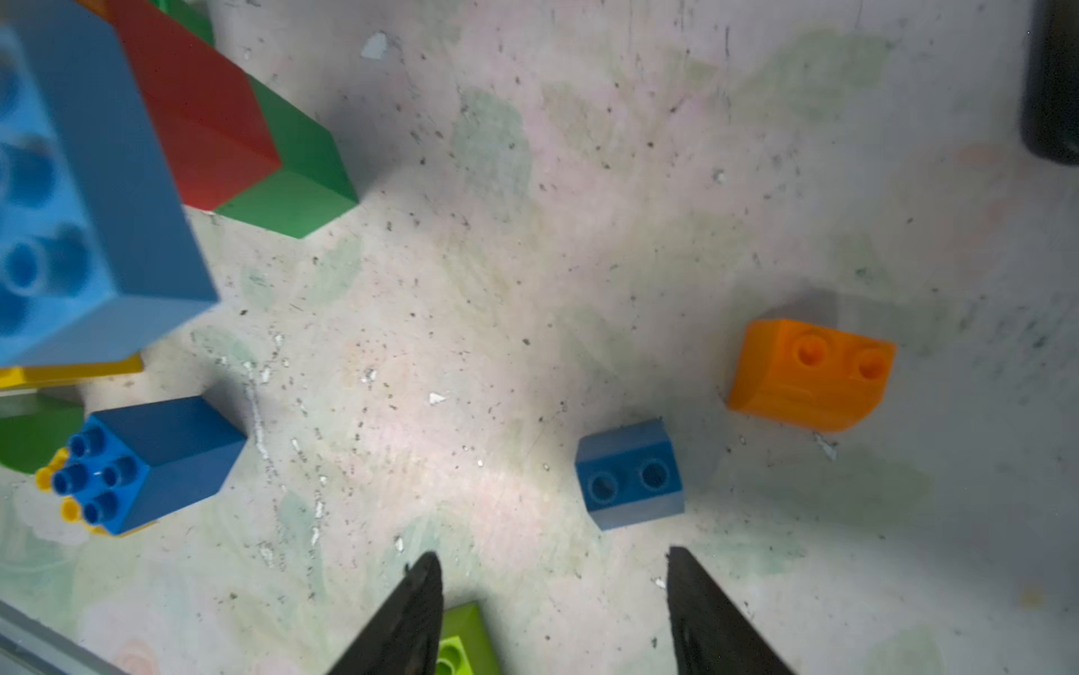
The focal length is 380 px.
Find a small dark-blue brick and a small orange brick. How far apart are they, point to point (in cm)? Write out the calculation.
Small dark-blue brick: at (630, 475), depth ≈ 12.0 cm
Small orange brick: at (811, 374), depth ≈ 11.0 cm
Difference across the image ≈ 5.8 cm
Depth difference = 12.0 - 11.0 = 1.0 cm
Straight-line distance = sqrt(difference across the image^2 + depth difference^2) = sqrt(5.8^2 + 1.0^2) = 5.9 cm
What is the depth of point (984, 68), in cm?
12.6
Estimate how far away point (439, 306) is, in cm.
15.8
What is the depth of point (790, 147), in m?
0.136
